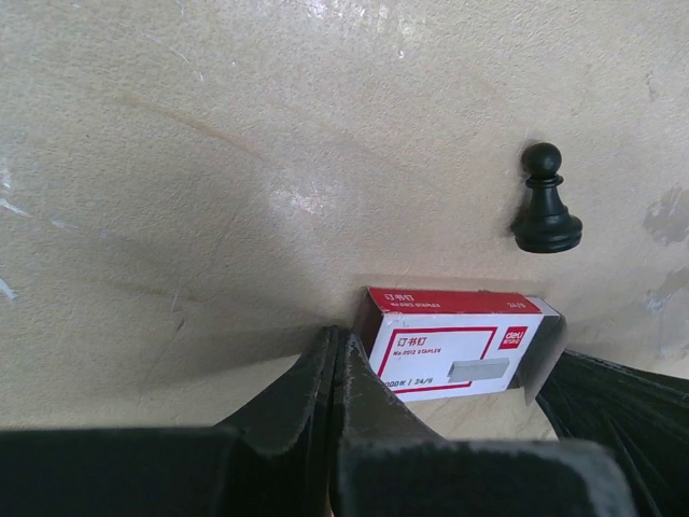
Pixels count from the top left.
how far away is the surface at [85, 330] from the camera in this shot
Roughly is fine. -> 12 cm
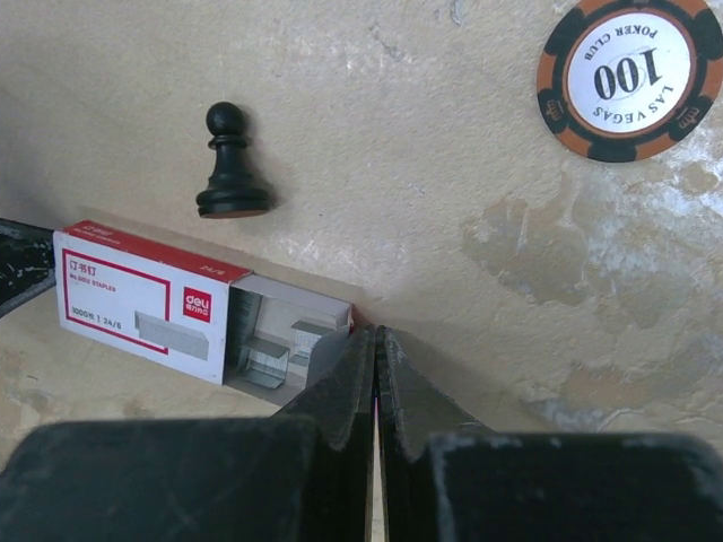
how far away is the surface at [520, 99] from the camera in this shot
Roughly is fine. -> 12 cm
